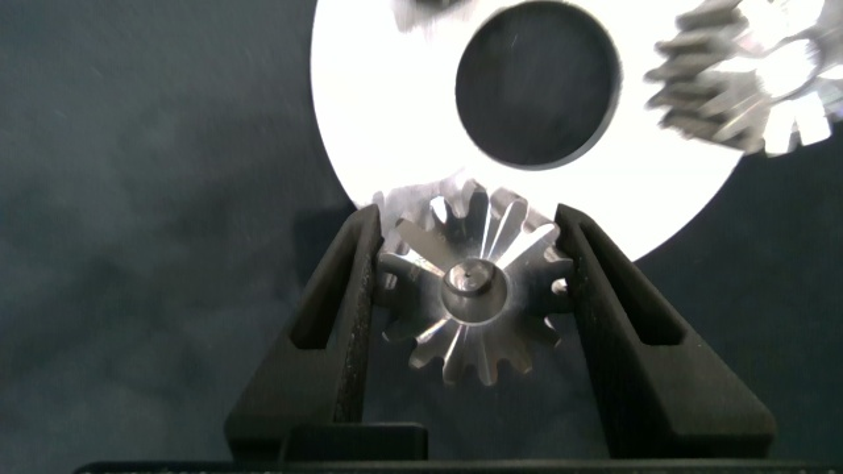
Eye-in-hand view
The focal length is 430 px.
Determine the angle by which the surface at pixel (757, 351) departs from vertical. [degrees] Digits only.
90
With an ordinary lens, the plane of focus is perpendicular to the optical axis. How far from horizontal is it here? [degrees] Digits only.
22
